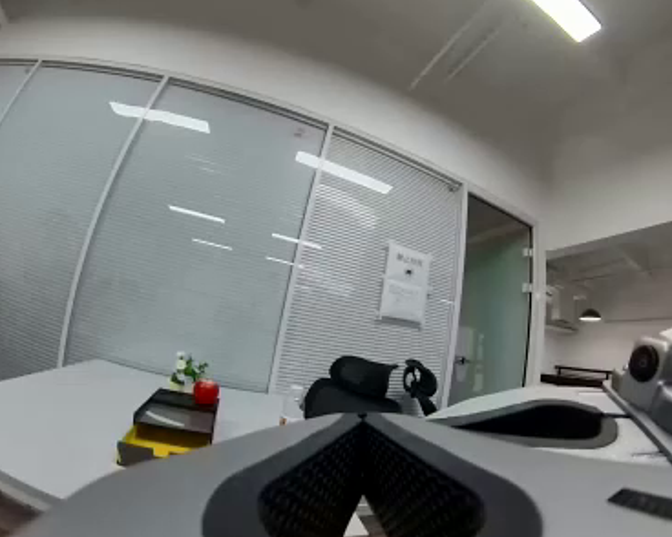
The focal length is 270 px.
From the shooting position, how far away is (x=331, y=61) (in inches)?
73.53

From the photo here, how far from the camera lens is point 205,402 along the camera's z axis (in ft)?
2.49

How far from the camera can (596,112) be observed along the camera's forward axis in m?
1.89

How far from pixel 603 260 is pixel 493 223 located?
7.848ft

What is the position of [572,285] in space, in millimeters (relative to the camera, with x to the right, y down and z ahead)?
(3908, 271, 3621)

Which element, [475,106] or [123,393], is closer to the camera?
[123,393]

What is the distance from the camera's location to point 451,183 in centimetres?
198.6

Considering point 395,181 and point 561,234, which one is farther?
point 561,234

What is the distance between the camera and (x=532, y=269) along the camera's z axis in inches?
84.88

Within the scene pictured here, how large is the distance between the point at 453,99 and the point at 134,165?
255.1 centimetres

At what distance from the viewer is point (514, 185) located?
222.4cm

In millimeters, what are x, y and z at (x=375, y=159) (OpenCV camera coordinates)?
(262, -754, 1814)

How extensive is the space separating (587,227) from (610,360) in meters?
3.20

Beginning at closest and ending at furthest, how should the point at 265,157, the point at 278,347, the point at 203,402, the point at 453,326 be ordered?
1. the point at 203,402
2. the point at 278,347
3. the point at 265,157
4. the point at 453,326

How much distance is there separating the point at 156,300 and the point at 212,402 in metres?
0.77

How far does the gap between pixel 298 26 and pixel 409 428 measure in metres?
2.72

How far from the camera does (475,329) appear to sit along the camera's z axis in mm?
2308

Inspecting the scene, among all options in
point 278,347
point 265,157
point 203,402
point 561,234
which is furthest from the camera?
point 561,234

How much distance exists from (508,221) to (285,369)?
2295 mm

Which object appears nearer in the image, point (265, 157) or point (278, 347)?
point (278, 347)

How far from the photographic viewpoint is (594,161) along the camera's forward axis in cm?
188.8

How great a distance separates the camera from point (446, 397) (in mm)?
1621

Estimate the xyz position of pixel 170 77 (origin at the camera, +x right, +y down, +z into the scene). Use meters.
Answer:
(-1.084, -1.224, 1.455)
